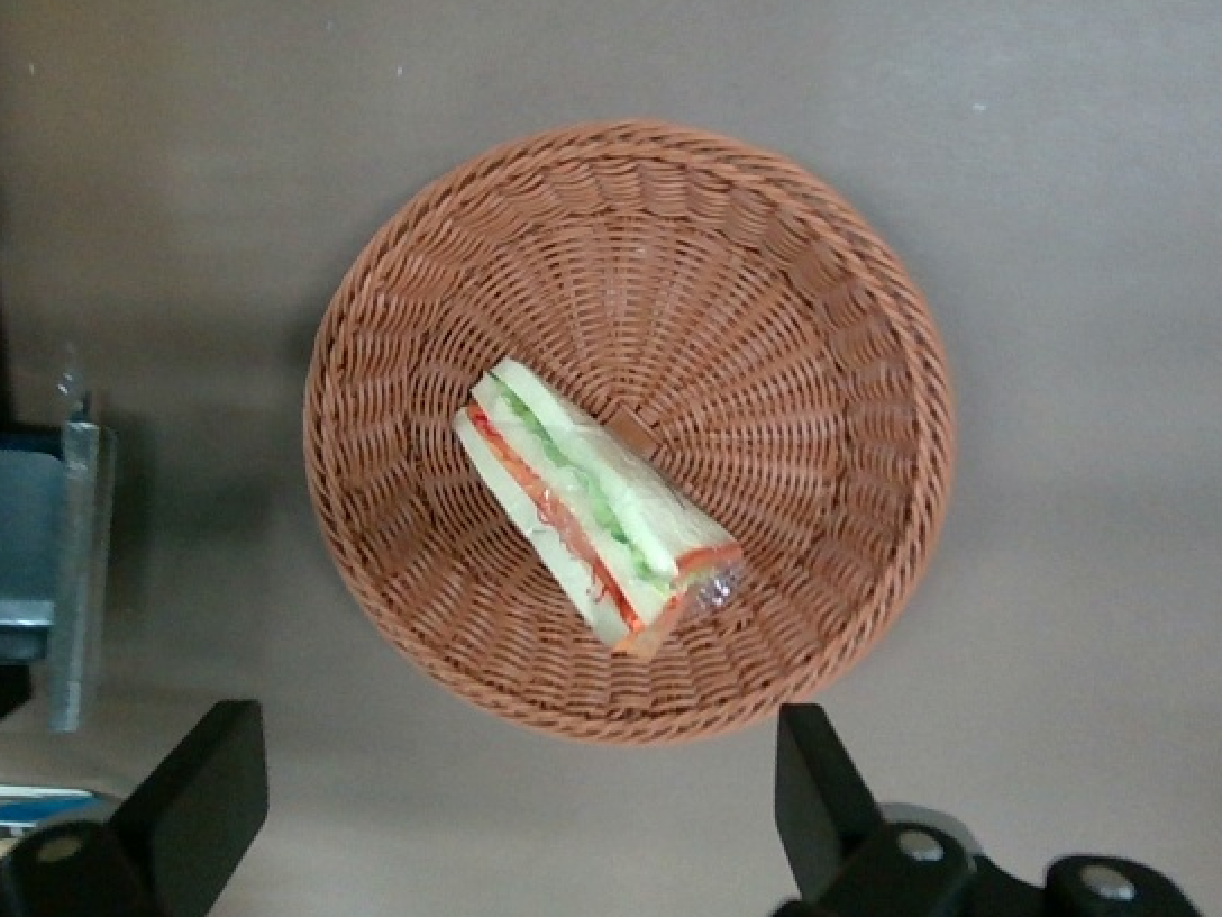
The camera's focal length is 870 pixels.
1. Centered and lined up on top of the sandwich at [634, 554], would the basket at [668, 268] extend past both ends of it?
yes
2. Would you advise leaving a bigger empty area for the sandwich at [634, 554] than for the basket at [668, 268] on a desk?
no
